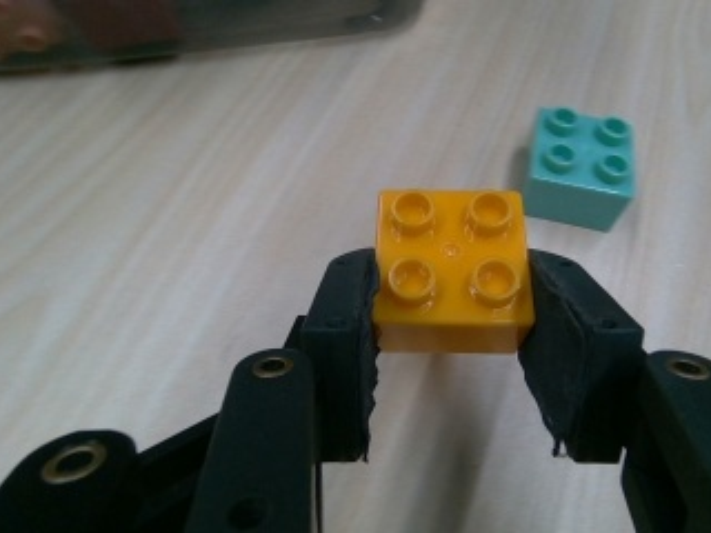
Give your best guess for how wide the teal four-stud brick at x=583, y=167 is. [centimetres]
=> Roughly 3.2 cm.
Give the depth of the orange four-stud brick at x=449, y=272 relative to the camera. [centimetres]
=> Roughly 9.6 cm.
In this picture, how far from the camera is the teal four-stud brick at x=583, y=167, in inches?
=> Roughly 5.8 in.
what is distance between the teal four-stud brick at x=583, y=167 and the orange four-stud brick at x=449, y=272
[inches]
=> Roughly 3.0 in.
